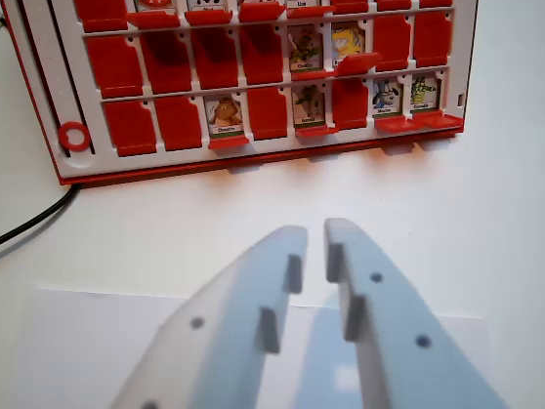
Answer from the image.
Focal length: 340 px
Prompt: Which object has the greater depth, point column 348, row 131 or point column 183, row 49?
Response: point column 348, row 131

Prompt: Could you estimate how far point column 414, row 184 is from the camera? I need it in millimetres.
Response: 259 millimeters

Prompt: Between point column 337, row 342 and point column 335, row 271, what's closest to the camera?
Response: point column 335, row 271

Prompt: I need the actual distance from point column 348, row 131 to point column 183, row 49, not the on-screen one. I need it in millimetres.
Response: 129 millimeters

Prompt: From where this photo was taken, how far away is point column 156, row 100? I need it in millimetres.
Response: 228 millimeters

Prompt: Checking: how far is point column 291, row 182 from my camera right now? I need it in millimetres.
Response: 258 millimeters

